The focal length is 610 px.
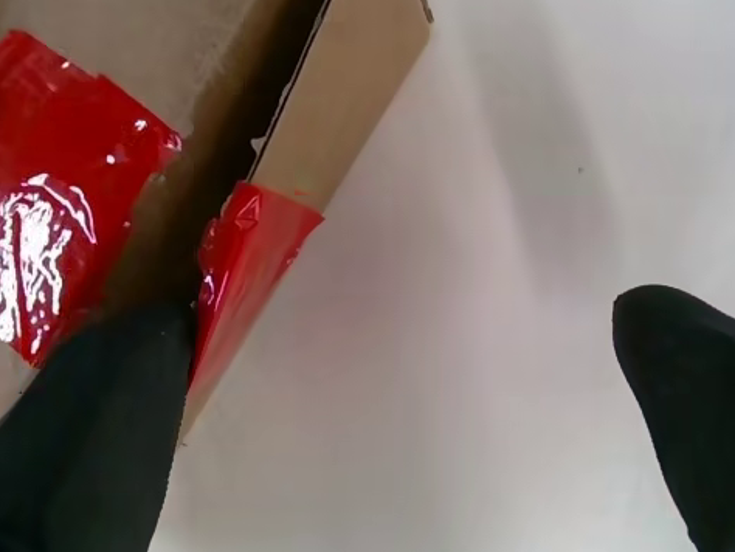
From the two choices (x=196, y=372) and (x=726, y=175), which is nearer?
(x=196, y=372)

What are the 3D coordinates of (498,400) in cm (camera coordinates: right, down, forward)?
(2.9, 2.8, 13.5)

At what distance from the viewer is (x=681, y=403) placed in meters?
0.079

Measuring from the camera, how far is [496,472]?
0.135 m

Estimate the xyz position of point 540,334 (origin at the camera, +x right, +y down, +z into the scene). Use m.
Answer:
(0.038, 0.013, 0.133)

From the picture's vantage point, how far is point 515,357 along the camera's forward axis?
0.439 feet

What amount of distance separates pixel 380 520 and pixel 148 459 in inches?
3.17

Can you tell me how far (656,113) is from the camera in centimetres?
12.7

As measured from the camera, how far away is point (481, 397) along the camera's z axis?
0.446 ft

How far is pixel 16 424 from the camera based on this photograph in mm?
61

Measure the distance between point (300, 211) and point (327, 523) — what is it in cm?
7.7

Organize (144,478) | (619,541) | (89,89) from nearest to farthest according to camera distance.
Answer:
(144,478)
(89,89)
(619,541)

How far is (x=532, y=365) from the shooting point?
0.133 meters

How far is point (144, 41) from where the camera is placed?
0.095m

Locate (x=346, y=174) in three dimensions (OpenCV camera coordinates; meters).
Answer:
(-0.005, -0.024, 0.145)

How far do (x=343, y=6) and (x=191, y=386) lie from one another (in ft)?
0.211

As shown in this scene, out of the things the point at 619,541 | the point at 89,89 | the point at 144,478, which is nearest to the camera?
the point at 144,478

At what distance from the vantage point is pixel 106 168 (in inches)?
3.71

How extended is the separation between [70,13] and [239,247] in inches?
2.08

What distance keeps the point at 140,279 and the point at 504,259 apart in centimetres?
7.7

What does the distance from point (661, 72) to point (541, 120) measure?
2.7cm

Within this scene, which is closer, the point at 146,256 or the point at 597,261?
the point at 146,256

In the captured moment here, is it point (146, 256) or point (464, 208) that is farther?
point (464, 208)
